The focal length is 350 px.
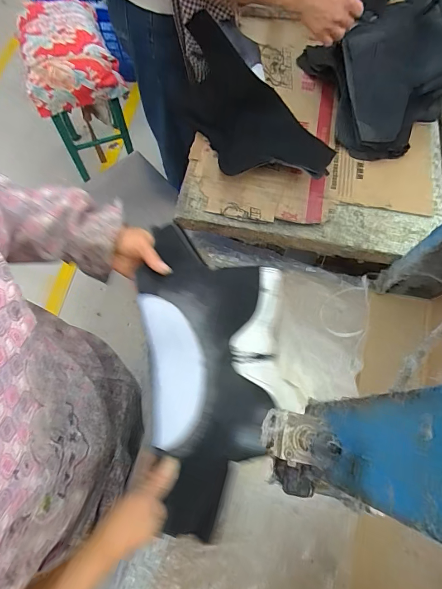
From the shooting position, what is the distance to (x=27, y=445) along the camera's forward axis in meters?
0.274

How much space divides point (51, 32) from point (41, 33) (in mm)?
34

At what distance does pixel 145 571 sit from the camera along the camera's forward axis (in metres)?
0.557

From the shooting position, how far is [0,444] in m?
0.241

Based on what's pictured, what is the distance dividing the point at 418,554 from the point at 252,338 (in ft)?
1.359

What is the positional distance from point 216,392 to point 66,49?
120.6 centimetres

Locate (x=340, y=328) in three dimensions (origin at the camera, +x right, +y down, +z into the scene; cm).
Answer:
(22.4, 6.3, 65.8)

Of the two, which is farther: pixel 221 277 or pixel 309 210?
pixel 309 210

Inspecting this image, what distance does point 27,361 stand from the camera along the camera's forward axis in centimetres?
29.4

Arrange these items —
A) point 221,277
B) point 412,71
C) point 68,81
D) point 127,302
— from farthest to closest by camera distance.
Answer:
point 127,302 → point 68,81 → point 412,71 → point 221,277

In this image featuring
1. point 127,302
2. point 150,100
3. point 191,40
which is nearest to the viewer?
point 191,40

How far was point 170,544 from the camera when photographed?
0.565 m

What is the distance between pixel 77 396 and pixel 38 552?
6.27 inches

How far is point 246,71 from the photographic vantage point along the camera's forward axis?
0.617 meters

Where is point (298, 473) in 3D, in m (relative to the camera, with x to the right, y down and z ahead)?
(0.064, 0.147, 0.293)

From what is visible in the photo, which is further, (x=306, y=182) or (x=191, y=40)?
(x=191, y=40)

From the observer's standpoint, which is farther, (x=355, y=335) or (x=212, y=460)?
(x=355, y=335)

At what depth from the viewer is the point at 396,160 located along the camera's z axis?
2.325 feet

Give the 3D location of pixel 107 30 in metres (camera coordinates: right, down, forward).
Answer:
(-0.465, -1.086, 1.436)

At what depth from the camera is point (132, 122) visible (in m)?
1.514

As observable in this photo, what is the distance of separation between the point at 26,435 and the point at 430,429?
0.902 feet

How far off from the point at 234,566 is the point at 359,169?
0.739 meters

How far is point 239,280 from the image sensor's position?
1.592 feet
